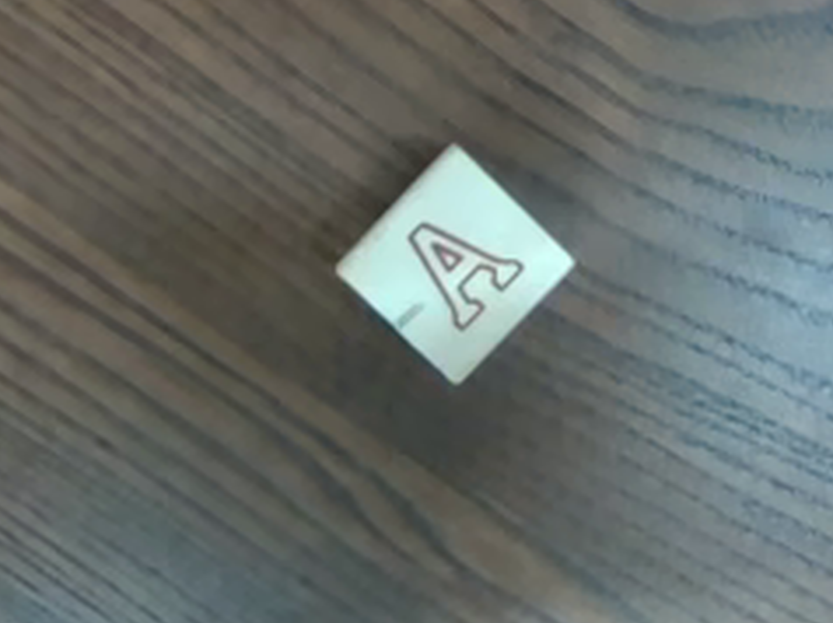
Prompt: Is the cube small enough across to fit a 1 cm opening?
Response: no

